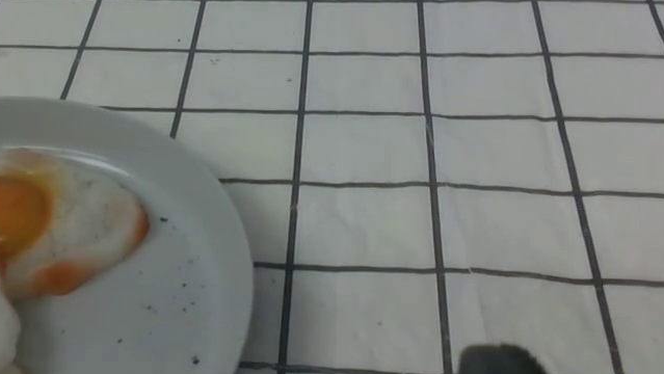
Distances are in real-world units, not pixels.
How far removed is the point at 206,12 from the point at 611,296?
210 millimetres

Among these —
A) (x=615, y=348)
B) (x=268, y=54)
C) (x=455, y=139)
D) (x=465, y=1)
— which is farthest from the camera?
(x=465, y=1)

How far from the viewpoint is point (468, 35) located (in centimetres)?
40.0

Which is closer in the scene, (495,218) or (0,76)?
(495,218)

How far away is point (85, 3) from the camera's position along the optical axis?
1.366 ft

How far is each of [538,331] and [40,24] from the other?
9.80 inches

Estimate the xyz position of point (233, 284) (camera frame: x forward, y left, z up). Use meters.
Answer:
(0.286, 0.030, -0.030)

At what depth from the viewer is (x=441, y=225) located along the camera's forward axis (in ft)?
1.045

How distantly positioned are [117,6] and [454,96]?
0.156 metres

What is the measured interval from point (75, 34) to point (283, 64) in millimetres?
93

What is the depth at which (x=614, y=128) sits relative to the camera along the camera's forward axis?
0.357 metres

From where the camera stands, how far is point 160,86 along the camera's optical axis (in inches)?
14.66

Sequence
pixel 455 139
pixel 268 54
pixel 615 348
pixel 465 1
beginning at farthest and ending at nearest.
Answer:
pixel 465 1 → pixel 268 54 → pixel 455 139 → pixel 615 348

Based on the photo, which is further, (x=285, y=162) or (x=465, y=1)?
(x=465, y=1)

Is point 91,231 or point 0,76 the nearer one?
point 91,231

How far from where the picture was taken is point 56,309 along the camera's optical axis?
0.286 m

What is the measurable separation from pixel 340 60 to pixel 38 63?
12.5cm

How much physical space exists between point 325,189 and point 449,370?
83 millimetres

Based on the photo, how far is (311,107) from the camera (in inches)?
14.29

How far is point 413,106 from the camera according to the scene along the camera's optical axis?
0.365 metres

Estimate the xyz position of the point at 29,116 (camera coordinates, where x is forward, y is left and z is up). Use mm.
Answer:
(335, 110, 26)

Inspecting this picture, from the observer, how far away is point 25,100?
13.17 inches

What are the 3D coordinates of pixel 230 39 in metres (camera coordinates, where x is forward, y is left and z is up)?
(0.396, 0.043, 0.062)
